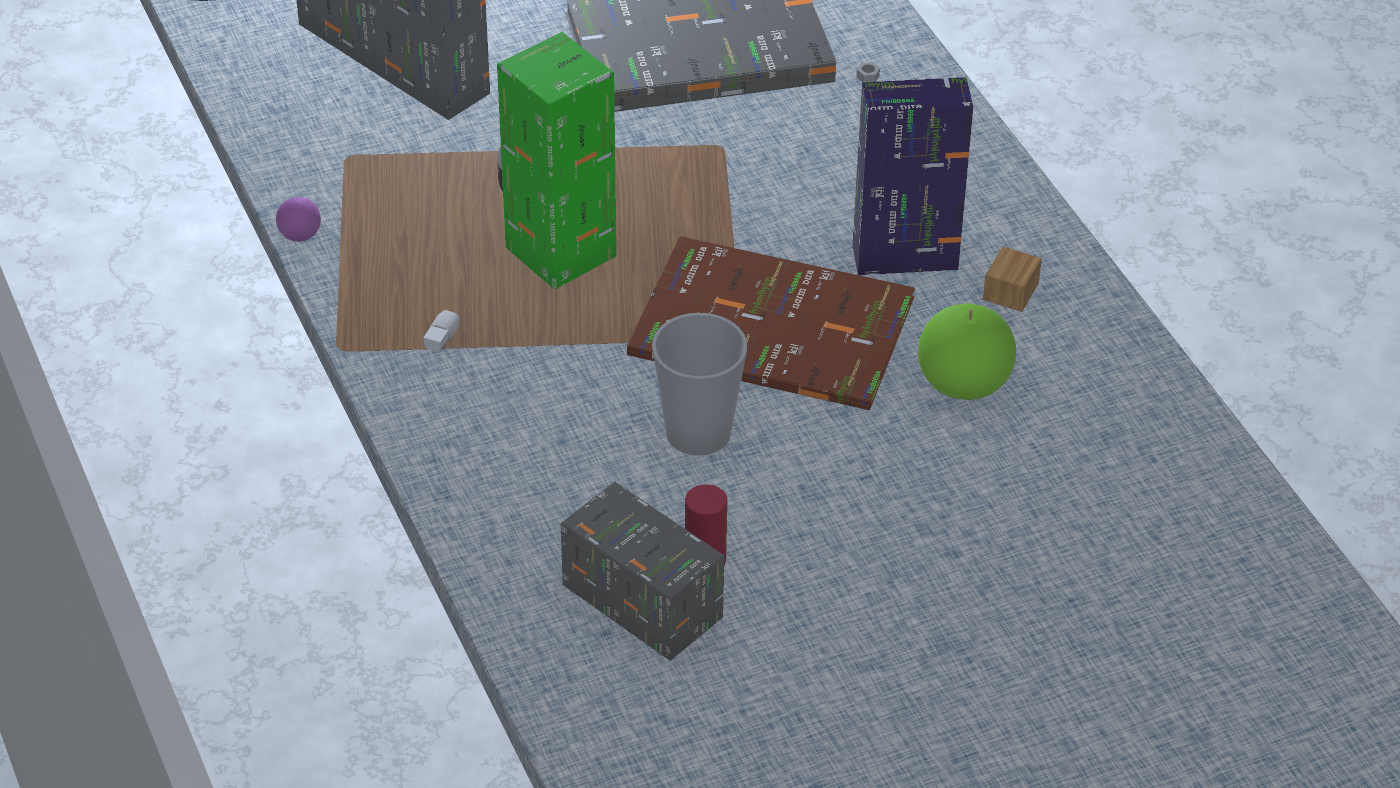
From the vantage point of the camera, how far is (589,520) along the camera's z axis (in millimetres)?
2410

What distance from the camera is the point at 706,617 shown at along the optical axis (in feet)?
7.923

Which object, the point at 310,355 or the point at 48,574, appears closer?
the point at 48,574

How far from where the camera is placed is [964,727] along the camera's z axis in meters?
2.361

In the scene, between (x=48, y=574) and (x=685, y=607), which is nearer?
(x=48, y=574)

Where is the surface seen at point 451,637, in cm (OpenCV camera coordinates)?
(-26.2, 25.7, 324.5)

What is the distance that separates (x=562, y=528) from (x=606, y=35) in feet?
2.229

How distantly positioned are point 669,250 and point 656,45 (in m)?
0.263

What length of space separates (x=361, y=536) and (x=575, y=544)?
0.975 m

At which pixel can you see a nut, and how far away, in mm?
(868, 72), 2926 mm

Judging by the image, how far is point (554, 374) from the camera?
2.632 metres

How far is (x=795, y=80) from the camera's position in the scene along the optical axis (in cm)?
290.4

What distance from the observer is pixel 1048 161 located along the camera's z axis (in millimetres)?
3803

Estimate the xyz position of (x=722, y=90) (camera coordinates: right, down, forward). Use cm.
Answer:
(2.1, -28.5, 289.3)

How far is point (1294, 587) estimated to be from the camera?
8.091 feet

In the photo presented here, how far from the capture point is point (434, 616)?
326.6cm

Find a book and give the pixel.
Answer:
(785, 318)

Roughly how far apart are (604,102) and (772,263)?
0.740 ft

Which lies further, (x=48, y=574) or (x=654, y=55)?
(x=654, y=55)
